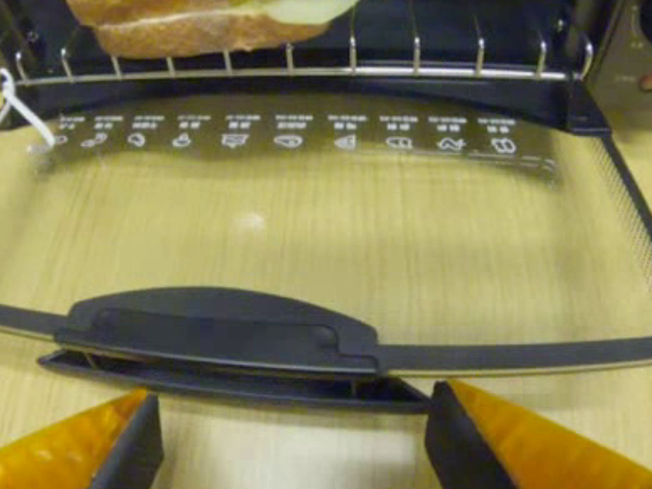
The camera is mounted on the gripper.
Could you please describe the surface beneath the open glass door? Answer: It is a light-coloured surface with a wood-grain look.
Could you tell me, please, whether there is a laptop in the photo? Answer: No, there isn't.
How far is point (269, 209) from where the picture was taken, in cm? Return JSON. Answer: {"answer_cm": 20.9}
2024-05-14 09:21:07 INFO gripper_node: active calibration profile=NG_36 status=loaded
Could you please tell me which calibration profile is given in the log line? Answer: NG_36
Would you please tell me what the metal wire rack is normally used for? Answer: Holding food while it cooks
